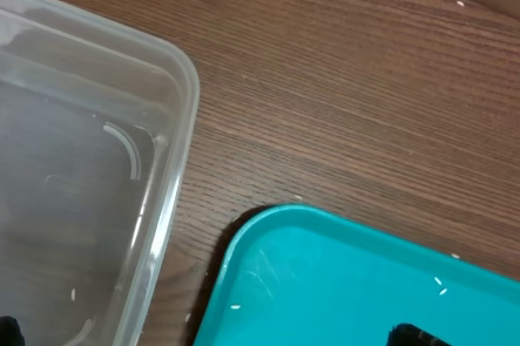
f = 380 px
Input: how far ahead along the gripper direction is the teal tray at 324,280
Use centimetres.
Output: 14.1
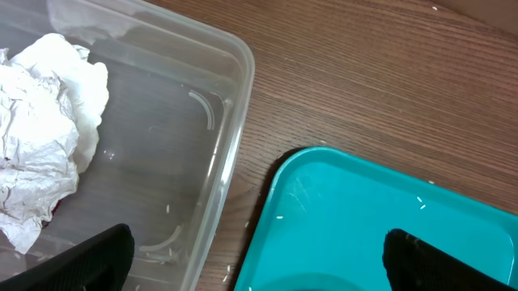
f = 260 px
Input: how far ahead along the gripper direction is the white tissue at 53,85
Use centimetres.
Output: 11.4
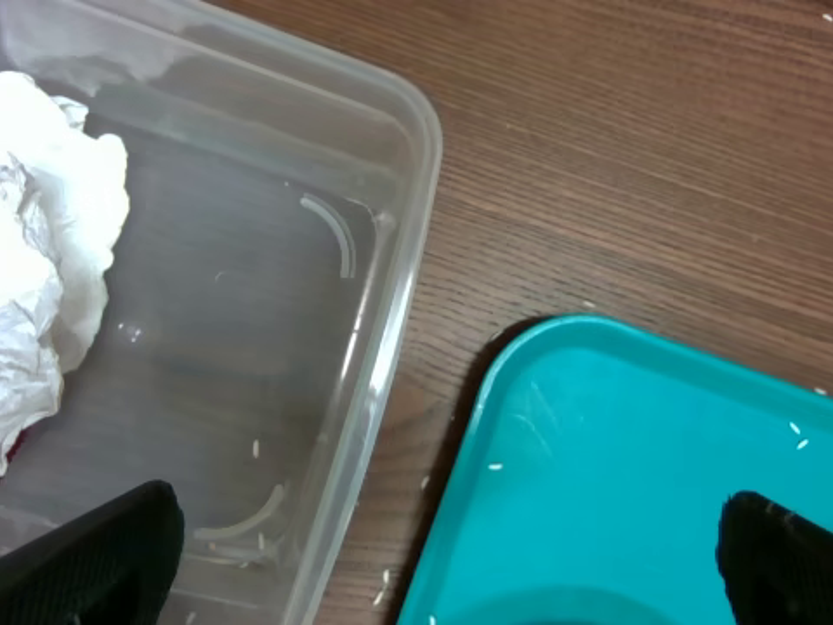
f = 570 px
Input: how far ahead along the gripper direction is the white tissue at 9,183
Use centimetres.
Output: 11.3
